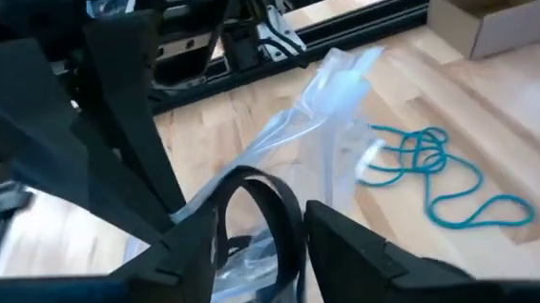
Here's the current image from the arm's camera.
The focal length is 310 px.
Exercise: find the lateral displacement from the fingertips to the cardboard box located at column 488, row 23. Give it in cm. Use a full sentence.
In the left-right direction, the cardboard box located at column 488, row 23 is displaced from the claw by 26.2 cm right.

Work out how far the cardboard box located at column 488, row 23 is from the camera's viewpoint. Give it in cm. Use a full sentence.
The cardboard box located at column 488, row 23 lies at roughly 33.5 cm from the camera.

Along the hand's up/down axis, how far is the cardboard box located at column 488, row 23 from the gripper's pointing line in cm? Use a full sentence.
The TCP, moving up or down in the tool frame to center on the cardboard box located at column 488, row 23, needs to go 8.1 cm up.

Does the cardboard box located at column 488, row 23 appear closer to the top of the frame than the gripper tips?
Yes.

